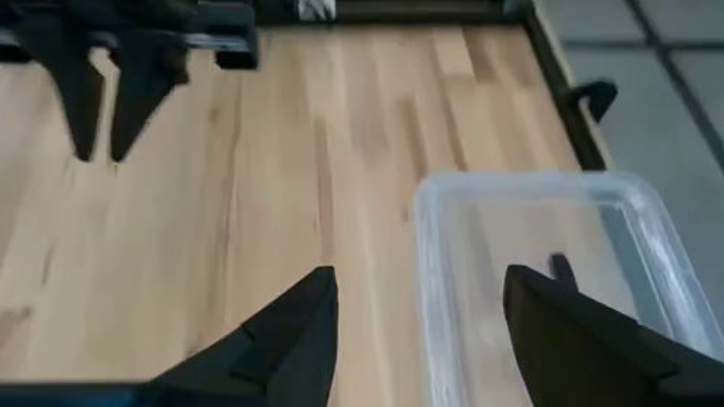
In the comparison between point (244, 0) and point (535, 217), the closer to the camera is point (535, 217).
From point (645, 129) to point (611, 29) it is 571 mm.
The camera is separated from point (645, 129) by 1724 mm.
Taking depth into account, point (244, 0) and point (400, 274) are 455 mm apart.
From the camera's viewpoint, the closer of point (152, 126) and point (611, 29) is point (152, 126).
From the lens, point (597, 326) is about 72 mm away.
